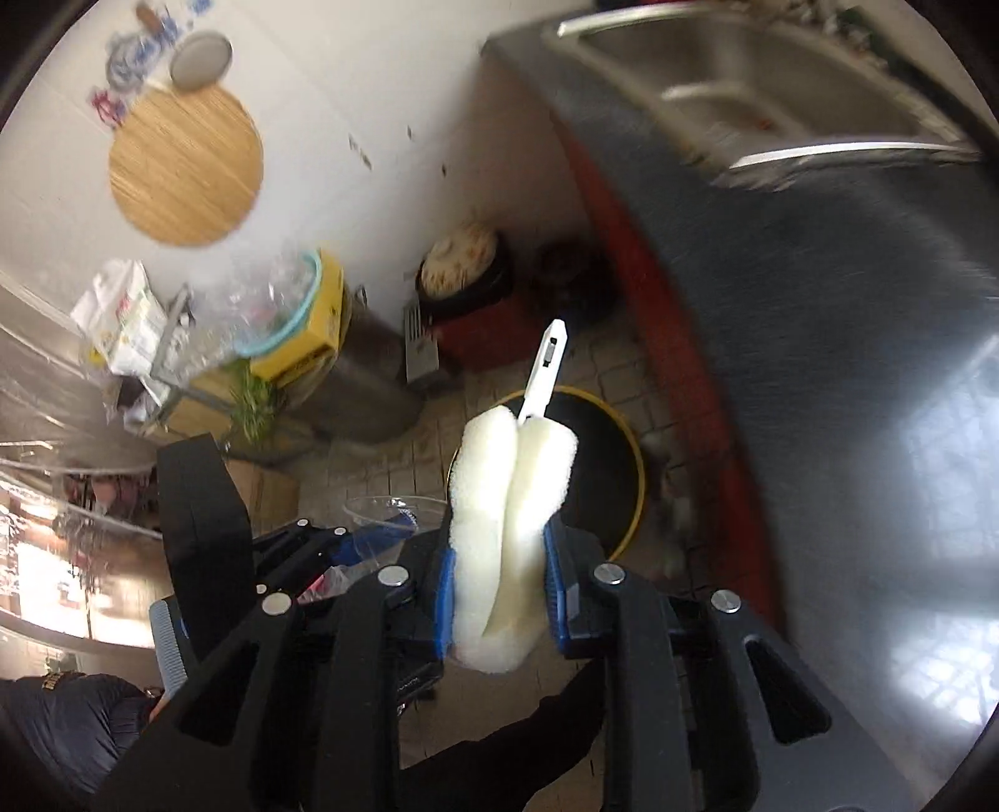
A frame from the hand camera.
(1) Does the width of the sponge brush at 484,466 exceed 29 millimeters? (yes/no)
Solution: no
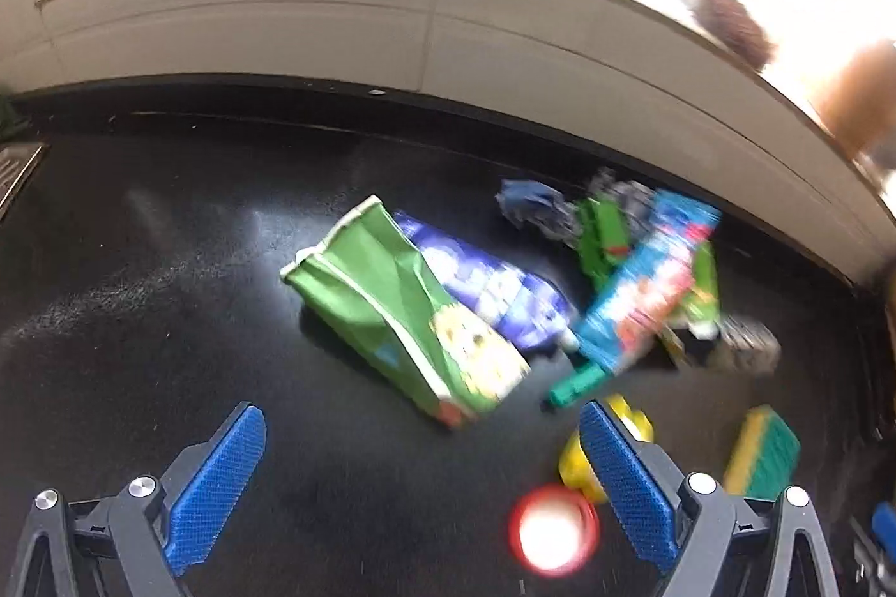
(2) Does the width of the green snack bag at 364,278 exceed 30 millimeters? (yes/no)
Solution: yes
